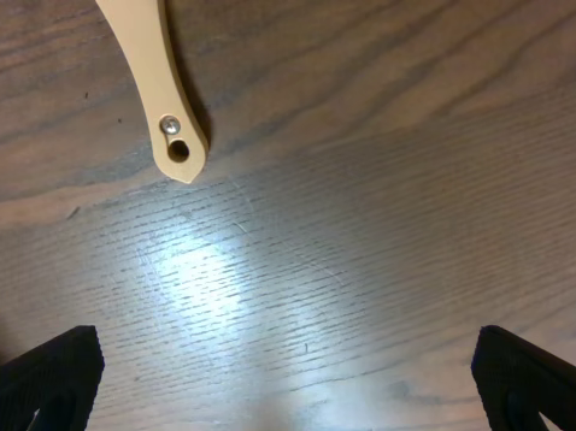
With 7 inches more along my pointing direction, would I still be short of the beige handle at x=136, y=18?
No.
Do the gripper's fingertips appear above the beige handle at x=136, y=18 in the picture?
No.
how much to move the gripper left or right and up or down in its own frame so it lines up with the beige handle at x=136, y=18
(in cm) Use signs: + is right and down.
(-6.2, -7.8)
